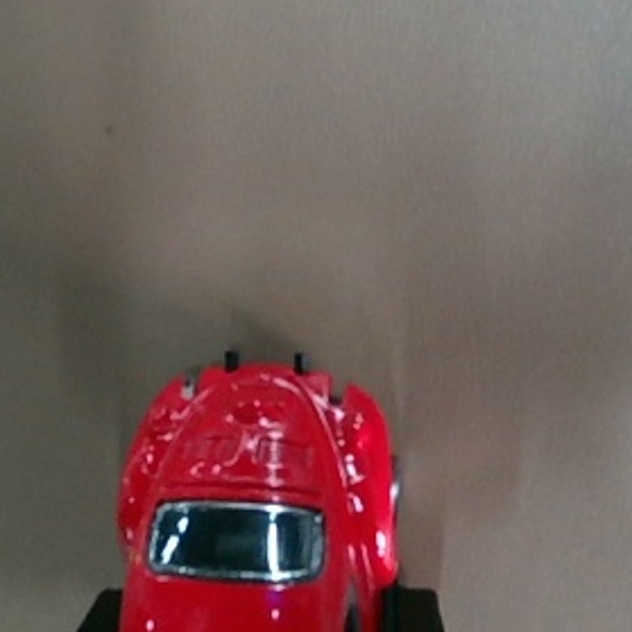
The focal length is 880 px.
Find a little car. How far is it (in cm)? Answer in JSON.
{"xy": [259, 492], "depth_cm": 12.5}
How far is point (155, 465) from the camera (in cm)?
13.5
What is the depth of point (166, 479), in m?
0.128
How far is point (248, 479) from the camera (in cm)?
12.6
